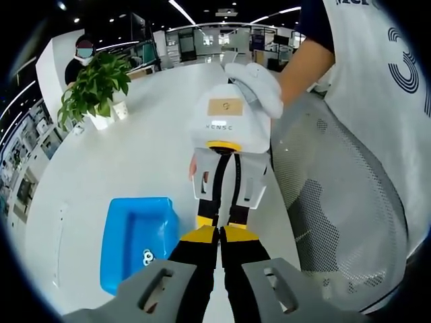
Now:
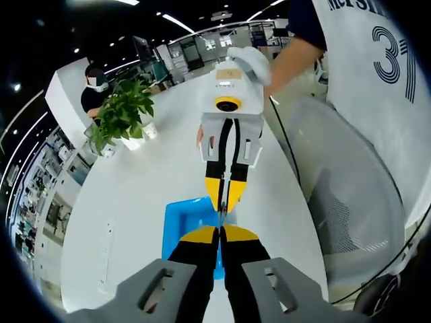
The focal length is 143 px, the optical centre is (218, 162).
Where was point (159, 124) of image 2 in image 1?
[132, 106]
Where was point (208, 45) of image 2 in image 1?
[205, 40]
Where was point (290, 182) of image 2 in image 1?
[270, 191]
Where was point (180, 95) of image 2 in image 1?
[164, 80]
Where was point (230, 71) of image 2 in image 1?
moved
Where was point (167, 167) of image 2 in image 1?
[127, 152]
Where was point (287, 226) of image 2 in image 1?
hidden
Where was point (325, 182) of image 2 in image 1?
[314, 195]
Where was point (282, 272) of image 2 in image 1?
on the gripper
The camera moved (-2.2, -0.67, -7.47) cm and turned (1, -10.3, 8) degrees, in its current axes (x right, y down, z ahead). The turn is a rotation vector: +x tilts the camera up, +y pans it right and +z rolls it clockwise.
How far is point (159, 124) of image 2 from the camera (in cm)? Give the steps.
Match in image 1: (132, 106)
Lens distortion: too large to triangulate
Estimated depth ~ 75.8 cm
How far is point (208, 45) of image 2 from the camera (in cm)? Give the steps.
Match in image 1: (205, 40)
Lens distortion: too large to triangulate
Estimated depth ~ 414.7 cm
